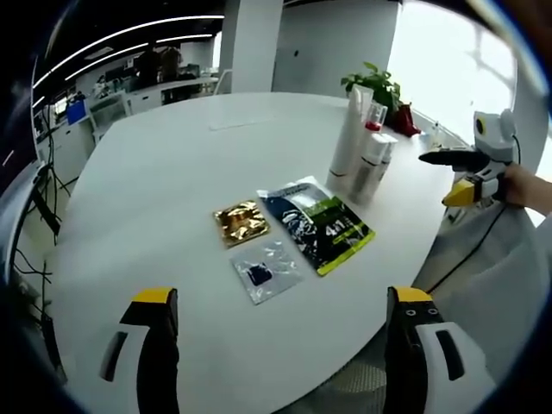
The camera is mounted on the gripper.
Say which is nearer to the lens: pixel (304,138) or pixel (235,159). pixel (235,159)
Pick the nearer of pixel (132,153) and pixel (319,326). pixel (319,326)
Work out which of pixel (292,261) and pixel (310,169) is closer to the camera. pixel (292,261)
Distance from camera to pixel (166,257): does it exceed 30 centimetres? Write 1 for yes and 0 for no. 0
